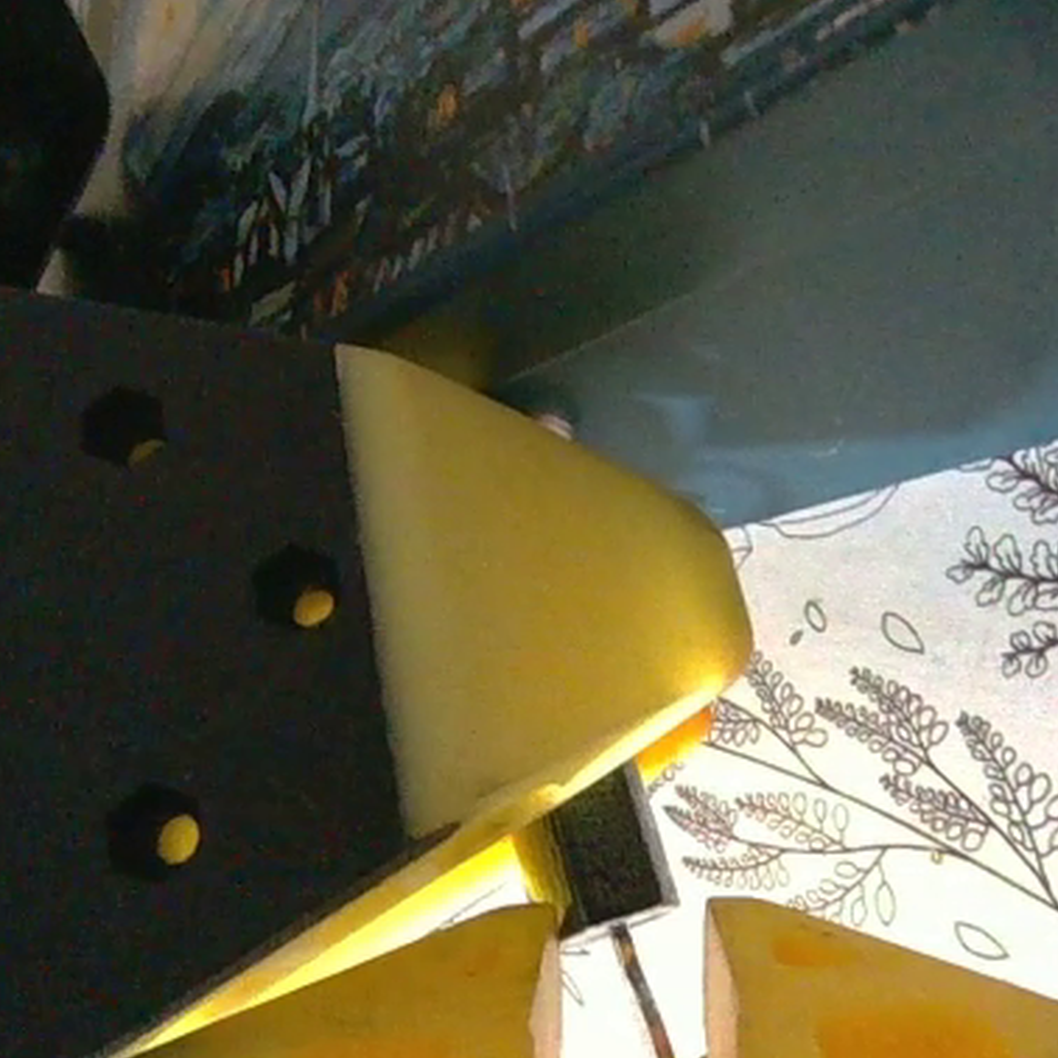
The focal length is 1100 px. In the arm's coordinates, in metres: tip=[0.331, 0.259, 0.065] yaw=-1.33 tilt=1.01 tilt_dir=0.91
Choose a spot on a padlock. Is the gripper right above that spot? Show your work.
Padlock: pixel (611, 846)
Going straight down, the gripper lands at: (632, 955)
Gap right in the image ≈ 0.001 m
Gap up in the image ≈ 0.009 m
Image right, in the arm's axes = (cos(yaw), sin(yaw)) = (cos(-1.33), sin(-1.33)) = (0.238, -0.971)
Image up, in the arm's axes = (-sin(yaw), cos(yaw)) = (0.971, 0.238)
Move = gap right × image right + gap up × image up = 0.001 × (0.238, -0.971) + 0.009 × (0.971, 0.238) = (0.009, 0.001) m
Target = tip + move = (0.331, 0.259) + (0.009, 0.001) = (0.340, 0.260) m
Distance to move = √(0.009² + 0.001²) = 0.009 m
Lined up (within 0.02 m)? 0.009 < 0.02, so yes
